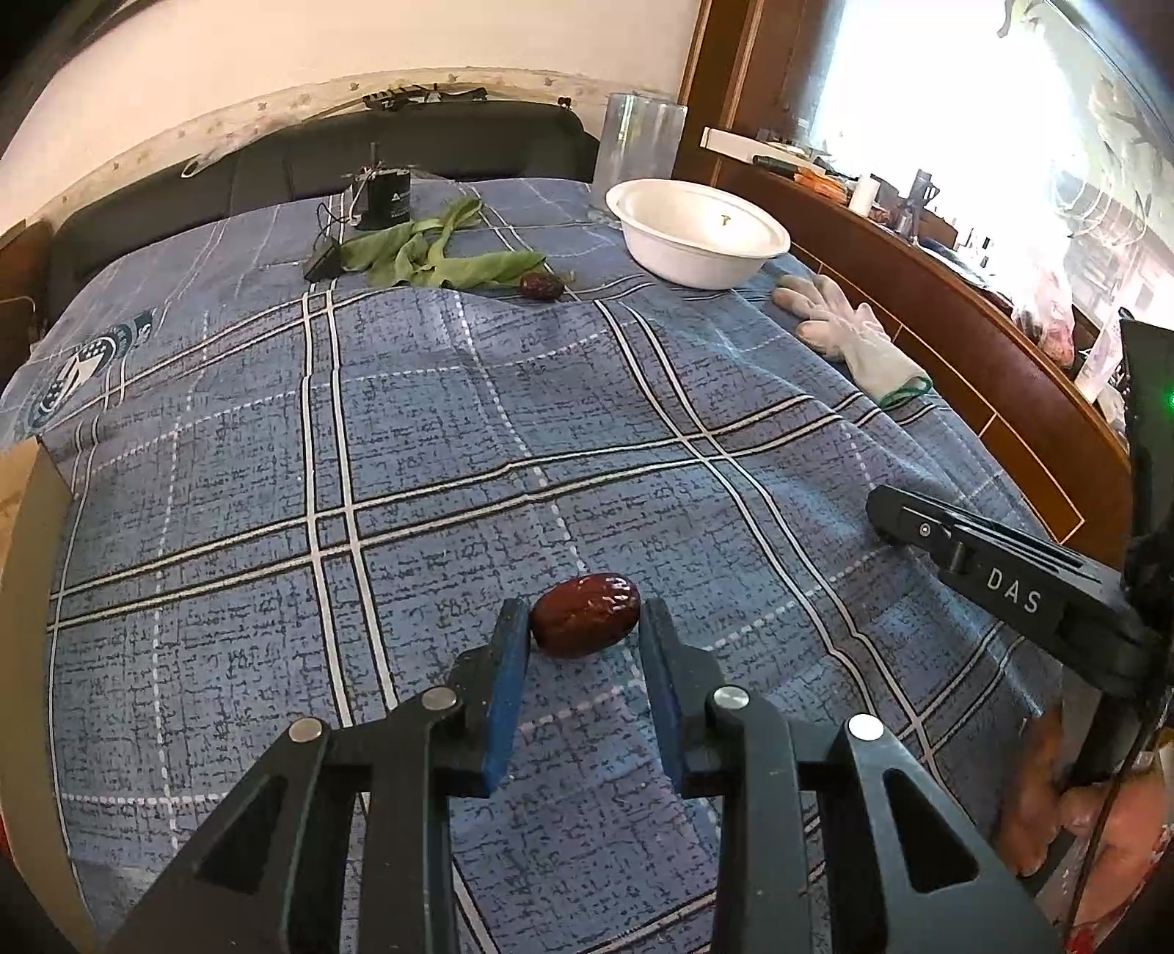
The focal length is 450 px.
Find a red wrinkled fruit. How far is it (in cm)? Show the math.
Pixel: (580, 617)
Edge pixels: (572, 579), (599, 650)
Size in the image = √((599 − 572)² + (650 − 579)²) = 76 px
True size ≈ 2.1 cm
Depth = focal length × true size ÷ size in the image = 450 × 2.1 ÷ 76 = 12.4 cm
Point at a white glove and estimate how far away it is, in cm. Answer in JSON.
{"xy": [845, 332], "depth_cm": 27.0}
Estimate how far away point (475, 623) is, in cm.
12.8
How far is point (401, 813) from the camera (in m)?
0.047
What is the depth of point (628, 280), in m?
0.295
